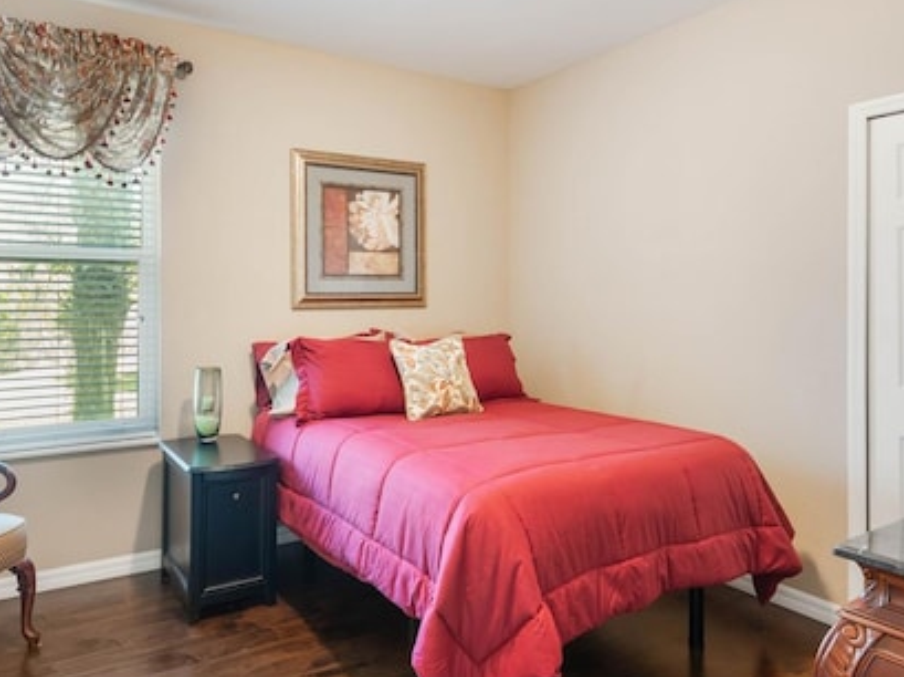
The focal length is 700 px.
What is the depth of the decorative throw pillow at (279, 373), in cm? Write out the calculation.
Edges: (273, 344), (289, 415)
Physical size ≈ 35.0 cm
Size in the image = √((289 - 273)² + (415 - 344)²) = 73 px
Distance from the camera = focal length · physical size / size in the image = 700 · 35.0 / 73 = 335.6 cm
